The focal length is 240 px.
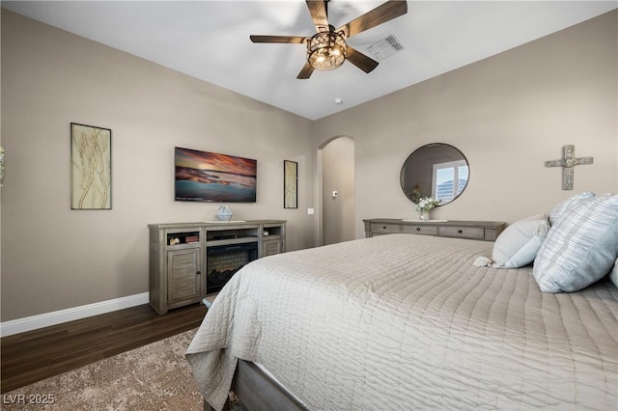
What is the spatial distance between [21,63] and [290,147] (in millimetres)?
3234

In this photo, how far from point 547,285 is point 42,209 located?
3.63 meters

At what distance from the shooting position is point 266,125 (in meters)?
4.12

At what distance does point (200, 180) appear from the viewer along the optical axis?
3.32 meters

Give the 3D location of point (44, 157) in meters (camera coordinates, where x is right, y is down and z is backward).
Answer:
(-2.49, -0.45, -2.29)

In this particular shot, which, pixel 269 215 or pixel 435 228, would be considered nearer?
pixel 435 228

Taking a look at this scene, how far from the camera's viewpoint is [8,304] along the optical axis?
2.13m

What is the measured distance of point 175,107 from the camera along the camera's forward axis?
3.12m

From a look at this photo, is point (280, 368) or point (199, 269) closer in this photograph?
point (280, 368)

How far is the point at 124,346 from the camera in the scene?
1.94 metres

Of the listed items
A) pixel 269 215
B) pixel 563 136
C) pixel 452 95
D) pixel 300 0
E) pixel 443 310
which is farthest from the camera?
pixel 269 215

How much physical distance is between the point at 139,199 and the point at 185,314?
1.42 m

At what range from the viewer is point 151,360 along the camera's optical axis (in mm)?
1742

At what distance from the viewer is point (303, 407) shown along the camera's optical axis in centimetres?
93

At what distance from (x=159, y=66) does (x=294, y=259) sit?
316cm

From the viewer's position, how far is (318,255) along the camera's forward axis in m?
1.42

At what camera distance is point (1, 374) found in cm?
161

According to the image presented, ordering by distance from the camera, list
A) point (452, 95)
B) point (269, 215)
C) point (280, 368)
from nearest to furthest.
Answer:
point (280, 368)
point (452, 95)
point (269, 215)

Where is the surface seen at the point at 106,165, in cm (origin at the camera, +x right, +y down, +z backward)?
(-216, -43, -260)

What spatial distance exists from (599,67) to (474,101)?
39.2 inches

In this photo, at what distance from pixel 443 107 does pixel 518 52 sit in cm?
85

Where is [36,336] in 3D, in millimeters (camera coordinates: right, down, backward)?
(-2370, 1137, -2113)

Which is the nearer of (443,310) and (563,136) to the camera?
(443,310)
